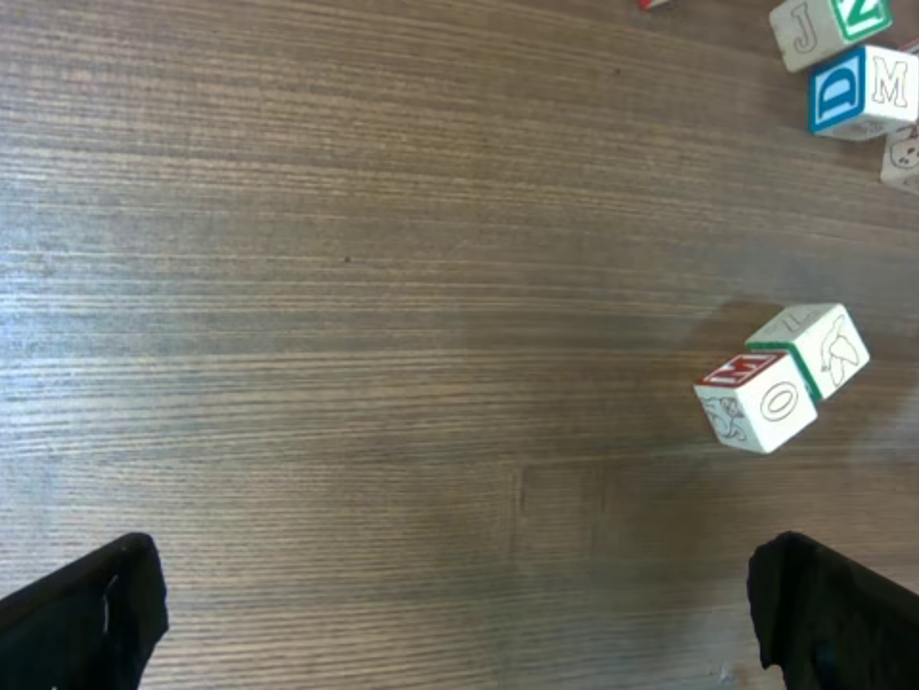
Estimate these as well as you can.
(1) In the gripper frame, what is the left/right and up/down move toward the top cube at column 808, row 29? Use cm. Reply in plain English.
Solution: 14.9 centimeters right and 7.8 centimeters up, then it's aligned.
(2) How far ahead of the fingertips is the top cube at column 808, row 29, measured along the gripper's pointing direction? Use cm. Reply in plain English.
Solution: 23.2 centimeters forward.
